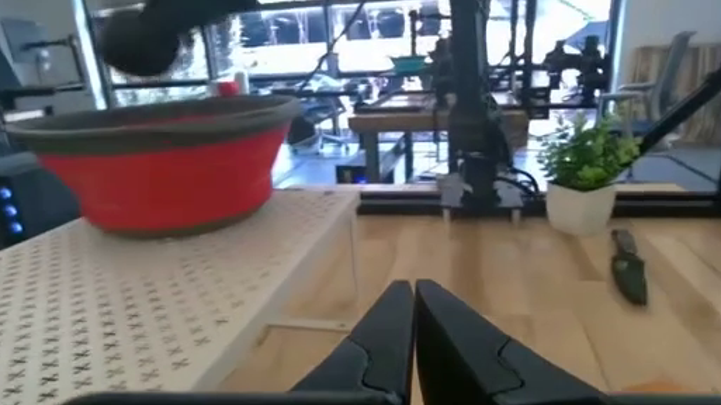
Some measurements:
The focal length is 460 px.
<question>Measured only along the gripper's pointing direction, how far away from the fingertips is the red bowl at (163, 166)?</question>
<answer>Roughly 17.0 centimetres ahead of the tips.</answer>
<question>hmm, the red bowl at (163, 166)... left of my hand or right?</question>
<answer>Left for the red bowl at (163, 166).</answer>
